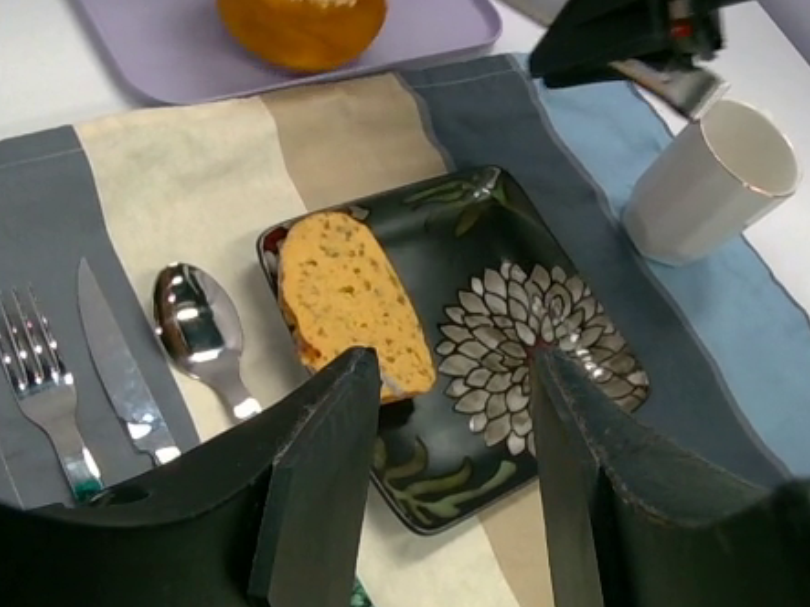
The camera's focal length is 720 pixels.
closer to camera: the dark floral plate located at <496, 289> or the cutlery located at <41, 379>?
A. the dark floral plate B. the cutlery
B
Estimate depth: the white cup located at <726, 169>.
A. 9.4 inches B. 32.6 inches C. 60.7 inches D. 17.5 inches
D
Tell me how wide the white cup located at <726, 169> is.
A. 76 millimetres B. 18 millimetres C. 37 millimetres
A
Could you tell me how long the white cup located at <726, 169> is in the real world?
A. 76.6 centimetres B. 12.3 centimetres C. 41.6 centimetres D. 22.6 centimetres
B
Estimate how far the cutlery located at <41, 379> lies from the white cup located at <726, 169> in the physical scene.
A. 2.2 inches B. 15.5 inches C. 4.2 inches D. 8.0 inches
B
